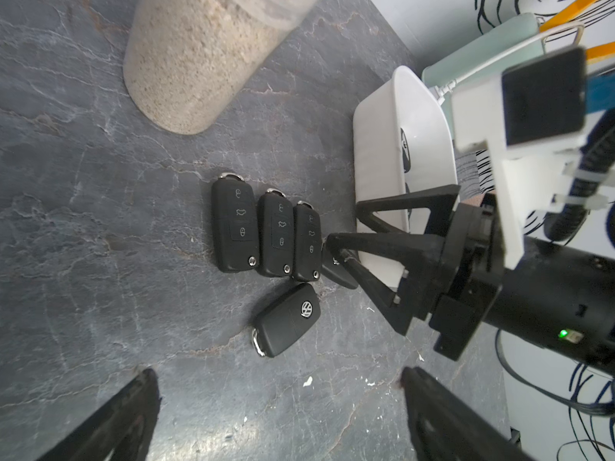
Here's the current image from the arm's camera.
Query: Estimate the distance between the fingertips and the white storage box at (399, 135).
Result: Approx. 25.5 centimeters
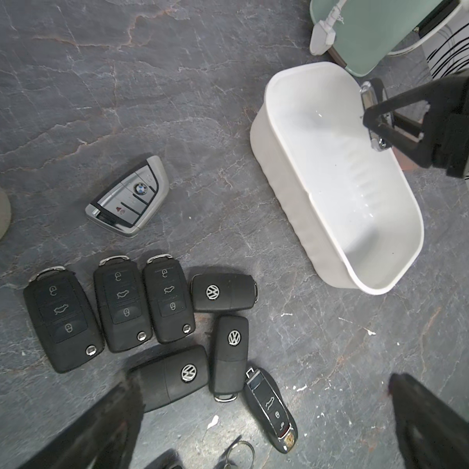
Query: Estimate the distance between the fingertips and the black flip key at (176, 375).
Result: Approx. 14.6 centimeters
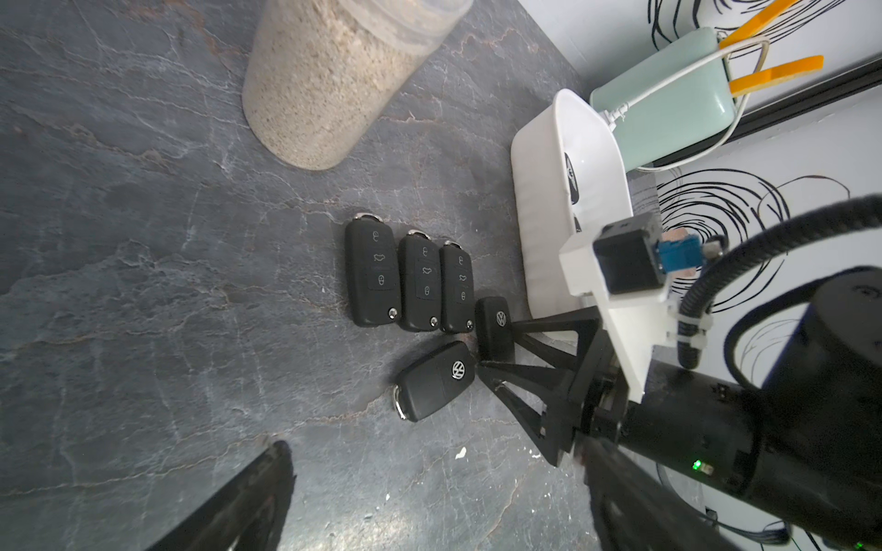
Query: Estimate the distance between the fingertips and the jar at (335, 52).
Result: Approx. 13.8 centimeters
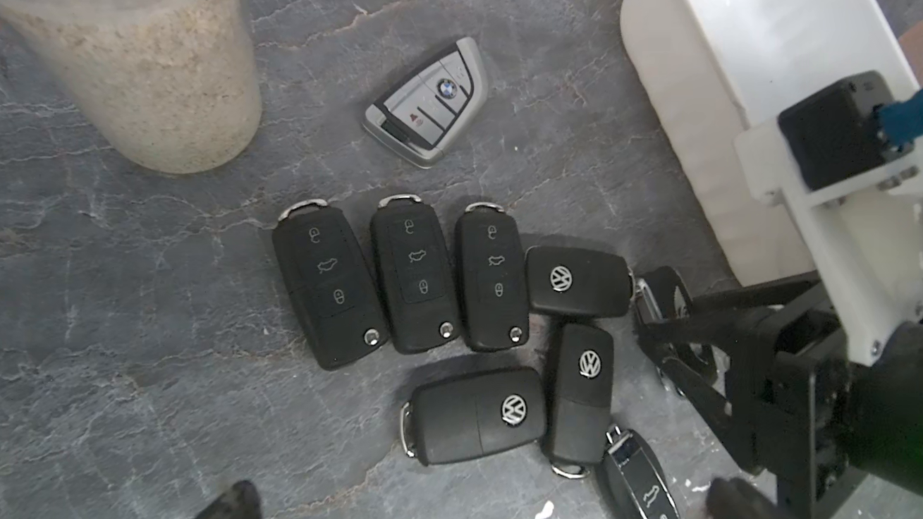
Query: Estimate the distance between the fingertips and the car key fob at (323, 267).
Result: Approx. 13.1 centimeters
